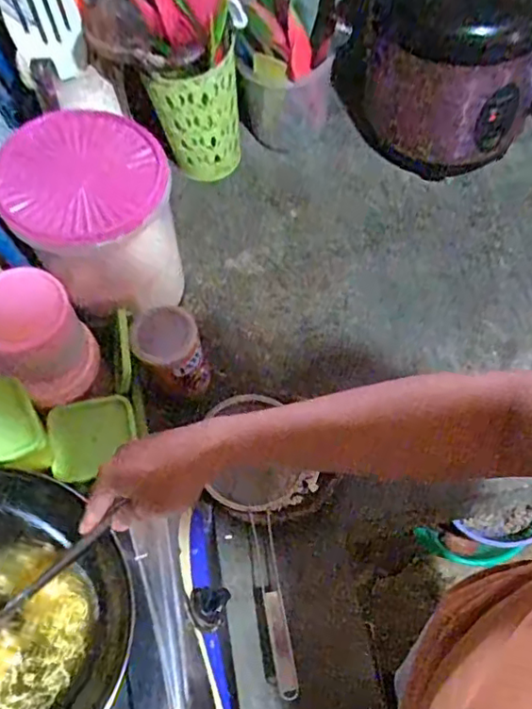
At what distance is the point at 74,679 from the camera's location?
1.803 ft

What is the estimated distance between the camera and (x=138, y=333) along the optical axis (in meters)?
0.801

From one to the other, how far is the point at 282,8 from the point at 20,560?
79.0 cm

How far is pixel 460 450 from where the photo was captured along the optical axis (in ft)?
1.331

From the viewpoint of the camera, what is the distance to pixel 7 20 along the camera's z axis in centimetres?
92.3

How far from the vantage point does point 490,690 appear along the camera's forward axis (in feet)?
1.111

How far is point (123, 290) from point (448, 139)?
0.530m

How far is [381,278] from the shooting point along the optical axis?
3.081 feet

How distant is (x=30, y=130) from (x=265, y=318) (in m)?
0.358

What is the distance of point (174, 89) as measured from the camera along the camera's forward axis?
0.957m

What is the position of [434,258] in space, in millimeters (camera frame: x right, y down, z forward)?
(250, -127, 941)

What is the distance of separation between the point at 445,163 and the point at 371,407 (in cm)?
71.8

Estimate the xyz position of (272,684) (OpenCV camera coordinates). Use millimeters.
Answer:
(5, 389, 650)

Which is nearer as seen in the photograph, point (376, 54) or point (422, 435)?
point (422, 435)

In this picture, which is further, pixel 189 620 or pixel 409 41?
pixel 409 41

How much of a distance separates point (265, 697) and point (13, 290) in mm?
556

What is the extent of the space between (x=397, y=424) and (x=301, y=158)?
0.762m

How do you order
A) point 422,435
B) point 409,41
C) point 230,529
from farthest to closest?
point 409,41
point 230,529
point 422,435

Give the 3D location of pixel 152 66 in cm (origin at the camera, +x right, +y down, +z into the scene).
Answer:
(-13.9, -34.6, 92.9)

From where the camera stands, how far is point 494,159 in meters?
1.052

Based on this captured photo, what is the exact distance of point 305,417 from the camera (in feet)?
1.482

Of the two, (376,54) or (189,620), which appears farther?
(376,54)

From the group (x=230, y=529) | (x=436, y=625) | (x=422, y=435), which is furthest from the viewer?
(x=230, y=529)
